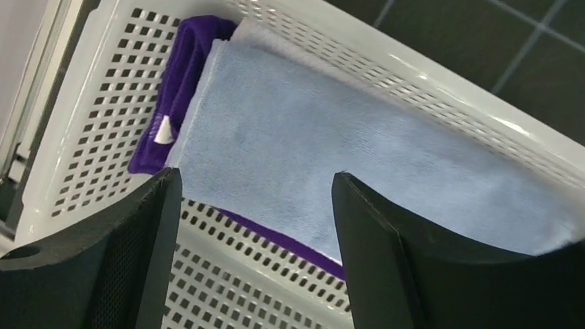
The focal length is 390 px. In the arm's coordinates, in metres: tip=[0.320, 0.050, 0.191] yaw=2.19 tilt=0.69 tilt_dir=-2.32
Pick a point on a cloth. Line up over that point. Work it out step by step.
Cloth: at (197, 31)
Spot straight below the gripper: (288, 122)
Gap right in the image: about -0.062 m
Gap up in the image: about 0.060 m
Image right, in the arm's axes = (cos(yaw), sin(yaw)) = (cos(2.19), sin(2.19)) = (-0.580, 0.814)
Image up, in the arm's axes = (-sin(yaw), cos(yaw)) = (-0.814, -0.580)
Move = gap right * image right + gap up * image up = -0.062 * (-0.580, 0.814) + 0.060 * (-0.814, -0.580) = (-0.013, -0.085) m
Goal = tip + move = (0.320, 0.050) + (-0.013, -0.085) = (0.307, -0.035) m
Distance to move = sqrt((-0.013)^2 + (-0.085)^2) = 0.086 m
Lined up to begin with (within 0.02 m)? 0.086 >= 0.02, so no
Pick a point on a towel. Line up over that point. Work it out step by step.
Towel: at (270, 128)
Spot straight below the gripper: (288, 122)
Gap right in the image: about -0.012 m
Gap up in the image: about -0.004 m
Image right, in the arm's axes = (cos(yaw), sin(yaw)) = (cos(2.19), sin(2.19)) = (-0.580, 0.814)
Image up, in the arm's axes = (-sin(yaw), cos(yaw)) = (-0.814, -0.580)
Move = gap right * image right + gap up * image up = -0.012 * (-0.580, 0.814) + (-0.004) * (-0.814, -0.580) = (0.010, -0.007) m
Goal = tip + move = (0.320, 0.050) + (0.010, -0.007) = (0.330, 0.043) m
Distance to move = sqrt(0.010^2 + (-0.007)^2) = 0.012 m
Lined up to begin with (within 0.02 m)? 0.012 < 0.02, so yes
